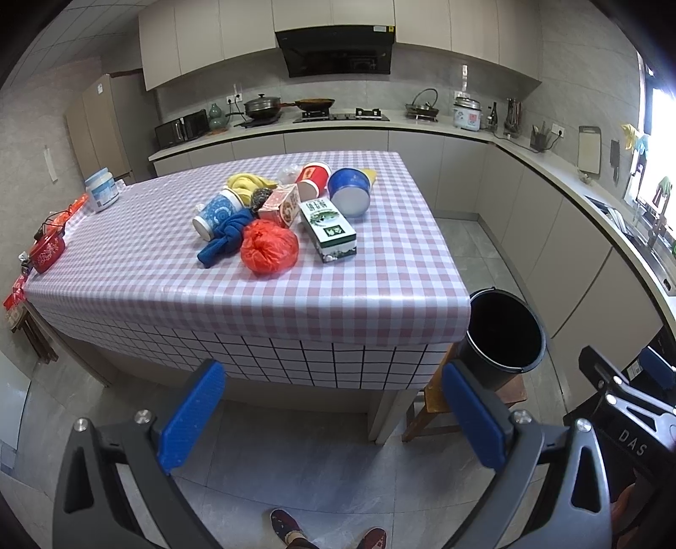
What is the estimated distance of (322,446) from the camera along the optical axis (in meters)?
0.92

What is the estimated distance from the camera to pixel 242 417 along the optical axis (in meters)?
1.01

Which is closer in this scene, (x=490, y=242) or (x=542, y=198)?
(x=542, y=198)

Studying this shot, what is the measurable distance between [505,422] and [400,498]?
1045 millimetres

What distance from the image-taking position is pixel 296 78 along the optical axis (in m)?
1.73

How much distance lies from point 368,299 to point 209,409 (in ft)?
0.78

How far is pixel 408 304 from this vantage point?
0.30 metres

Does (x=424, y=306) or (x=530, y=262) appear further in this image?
(x=530, y=262)

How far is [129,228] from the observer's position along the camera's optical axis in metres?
0.53

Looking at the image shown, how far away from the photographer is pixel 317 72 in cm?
165.7

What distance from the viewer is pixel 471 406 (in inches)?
3.10

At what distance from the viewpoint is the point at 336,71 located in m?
1.64

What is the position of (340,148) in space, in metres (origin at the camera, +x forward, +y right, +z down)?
(1.720, 0.077, -1.041)

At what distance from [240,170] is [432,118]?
1828 mm

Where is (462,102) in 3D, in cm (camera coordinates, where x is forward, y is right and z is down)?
(141.9, 102.4, -143.3)

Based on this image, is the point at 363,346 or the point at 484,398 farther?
the point at 363,346

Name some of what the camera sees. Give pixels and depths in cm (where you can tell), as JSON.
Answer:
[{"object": "small printed box", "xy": [279, 206], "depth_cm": 40.0}, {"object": "checked table", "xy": [295, 295], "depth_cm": 31.6}, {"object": "blue rag", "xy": [225, 238], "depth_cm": 38.0}, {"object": "red paper cup", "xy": [314, 178], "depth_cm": 48.0}, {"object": "red pot", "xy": [47, 252]}, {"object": "red plastic bag", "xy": [269, 247], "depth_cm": 33.3}]

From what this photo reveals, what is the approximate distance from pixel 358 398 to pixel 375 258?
70.9 centimetres
